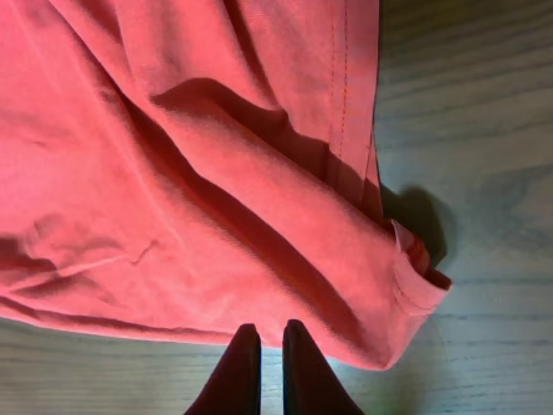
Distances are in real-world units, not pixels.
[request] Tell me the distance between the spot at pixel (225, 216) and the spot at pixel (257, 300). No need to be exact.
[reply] 5 cm.
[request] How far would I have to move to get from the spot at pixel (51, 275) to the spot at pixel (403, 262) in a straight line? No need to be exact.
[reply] 21 cm.
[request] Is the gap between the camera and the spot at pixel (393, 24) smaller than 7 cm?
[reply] No.
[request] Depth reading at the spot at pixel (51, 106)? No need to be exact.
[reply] 20 cm.
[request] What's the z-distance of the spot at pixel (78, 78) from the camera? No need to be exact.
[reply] 19 cm.
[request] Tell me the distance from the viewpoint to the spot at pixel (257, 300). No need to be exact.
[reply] 21 cm.
